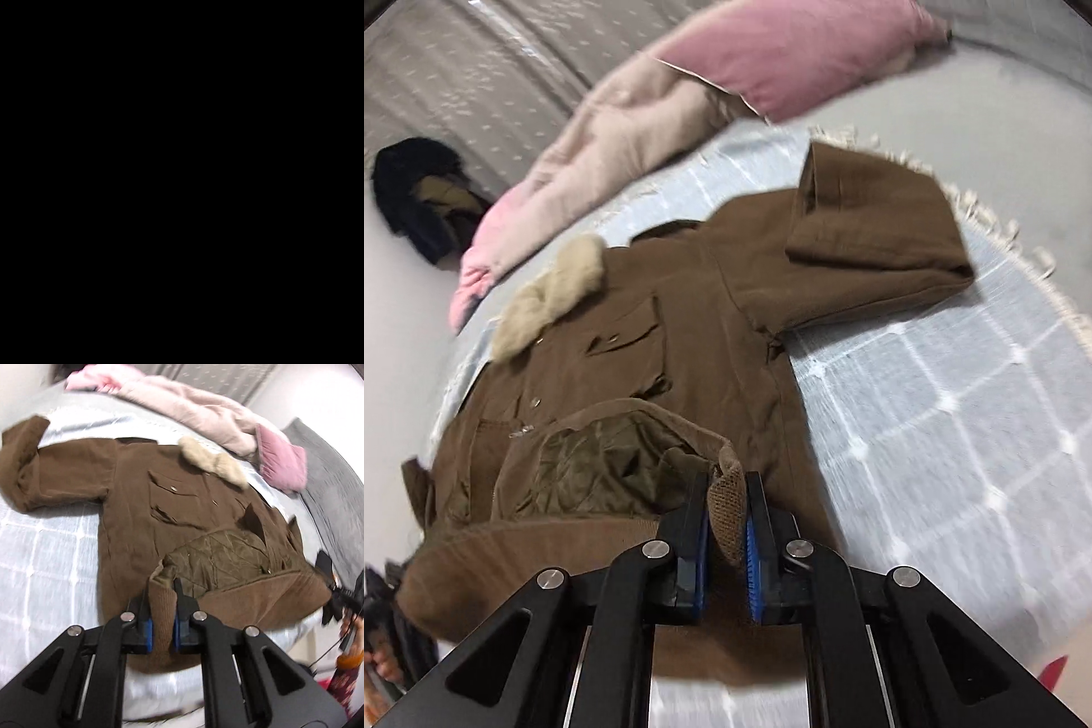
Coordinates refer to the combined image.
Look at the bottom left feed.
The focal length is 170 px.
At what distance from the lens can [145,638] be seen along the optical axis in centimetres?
6.7

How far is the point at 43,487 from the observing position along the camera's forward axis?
19.3 cm

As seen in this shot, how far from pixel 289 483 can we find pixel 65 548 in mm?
1182

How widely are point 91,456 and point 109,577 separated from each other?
237 millimetres

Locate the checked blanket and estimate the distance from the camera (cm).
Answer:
(29,546), 16.6 cm

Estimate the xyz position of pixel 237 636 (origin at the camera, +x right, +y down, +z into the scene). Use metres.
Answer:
(0.027, 0.042, 0.070)

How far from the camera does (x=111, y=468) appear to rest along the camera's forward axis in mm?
278

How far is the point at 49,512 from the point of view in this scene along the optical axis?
203mm

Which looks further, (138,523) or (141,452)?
(141,452)

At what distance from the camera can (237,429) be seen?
732mm

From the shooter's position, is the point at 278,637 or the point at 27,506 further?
the point at 278,637

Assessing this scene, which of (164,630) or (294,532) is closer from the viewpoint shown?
(164,630)

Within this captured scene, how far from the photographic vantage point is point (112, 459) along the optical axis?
287mm

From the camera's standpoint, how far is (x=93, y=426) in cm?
35.6

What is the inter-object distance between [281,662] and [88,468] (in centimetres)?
34.7

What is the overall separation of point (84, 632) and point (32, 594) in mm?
163

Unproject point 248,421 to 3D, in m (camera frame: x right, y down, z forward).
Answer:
(0.402, -0.701, 0.742)

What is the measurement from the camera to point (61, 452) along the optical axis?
229 mm
